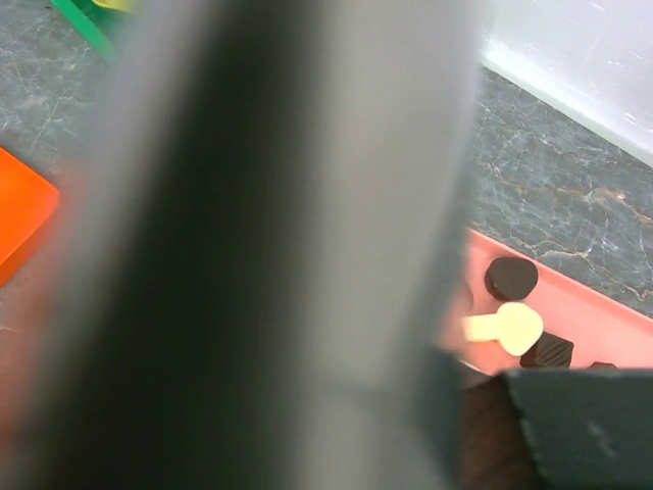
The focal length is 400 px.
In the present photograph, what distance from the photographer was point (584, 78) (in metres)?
0.343

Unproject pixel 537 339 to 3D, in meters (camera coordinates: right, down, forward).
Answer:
(0.138, 0.061, 0.257)

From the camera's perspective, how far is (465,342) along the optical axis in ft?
0.852

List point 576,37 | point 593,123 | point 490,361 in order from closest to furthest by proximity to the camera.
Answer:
point 490,361, point 576,37, point 593,123

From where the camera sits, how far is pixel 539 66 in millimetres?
358

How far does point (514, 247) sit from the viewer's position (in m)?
0.301

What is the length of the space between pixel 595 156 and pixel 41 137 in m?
0.462

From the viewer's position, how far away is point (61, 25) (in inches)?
14.53

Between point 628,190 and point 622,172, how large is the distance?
0.017 metres

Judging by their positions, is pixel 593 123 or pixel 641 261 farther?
pixel 593 123

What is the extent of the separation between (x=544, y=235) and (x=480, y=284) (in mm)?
72

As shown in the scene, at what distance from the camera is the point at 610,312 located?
0.279 meters

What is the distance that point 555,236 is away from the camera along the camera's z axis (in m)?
0.305

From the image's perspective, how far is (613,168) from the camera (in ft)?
1.078

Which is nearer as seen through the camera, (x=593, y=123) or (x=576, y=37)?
(x=576, y=37)

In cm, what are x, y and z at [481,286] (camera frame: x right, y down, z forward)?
(11.1, 2.9, 28.3)

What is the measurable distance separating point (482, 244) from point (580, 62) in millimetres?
191

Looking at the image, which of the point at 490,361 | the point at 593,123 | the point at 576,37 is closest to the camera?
the point at 490,361

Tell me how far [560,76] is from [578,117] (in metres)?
0.041

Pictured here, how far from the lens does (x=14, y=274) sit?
283mm

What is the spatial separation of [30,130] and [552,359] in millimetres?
432

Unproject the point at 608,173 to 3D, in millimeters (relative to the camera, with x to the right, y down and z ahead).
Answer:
(235, -60, 327)

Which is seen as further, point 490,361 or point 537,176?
point 537,176
